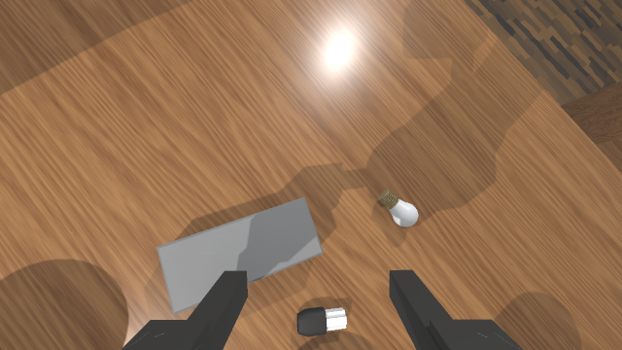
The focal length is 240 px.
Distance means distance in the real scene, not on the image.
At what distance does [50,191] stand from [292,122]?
0.577 ft

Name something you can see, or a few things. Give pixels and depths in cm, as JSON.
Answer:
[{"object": "bulb", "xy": [399, 209], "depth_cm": 19.0}, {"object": "block", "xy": [238, 250], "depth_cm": 15.2}, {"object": "plug", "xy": [320, 321], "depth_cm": 16.5}]

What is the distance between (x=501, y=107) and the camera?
0.850 feet

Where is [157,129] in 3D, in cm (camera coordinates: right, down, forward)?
(-11.8, -3.5, 18.3)

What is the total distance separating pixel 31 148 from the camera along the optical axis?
164 mm

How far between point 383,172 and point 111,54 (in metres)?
0.244

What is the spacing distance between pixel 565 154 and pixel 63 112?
0.471 metres

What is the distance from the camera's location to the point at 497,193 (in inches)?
9.17

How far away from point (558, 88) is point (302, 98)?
1766mm

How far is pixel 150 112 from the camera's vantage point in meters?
0.184

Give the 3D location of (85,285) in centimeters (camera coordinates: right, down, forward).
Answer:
(-14.6, 7.1, 15.3)

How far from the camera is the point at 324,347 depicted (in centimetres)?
17.3

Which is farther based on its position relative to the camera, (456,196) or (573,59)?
(573,59)

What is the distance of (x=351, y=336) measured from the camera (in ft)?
0.585

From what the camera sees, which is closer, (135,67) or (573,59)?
(135,67)

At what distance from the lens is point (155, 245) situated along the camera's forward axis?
166 millimetres

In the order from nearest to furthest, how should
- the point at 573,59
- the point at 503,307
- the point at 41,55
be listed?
the point at 41,55, the point at 503,307, the point at 573,59

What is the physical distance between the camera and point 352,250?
192 mm
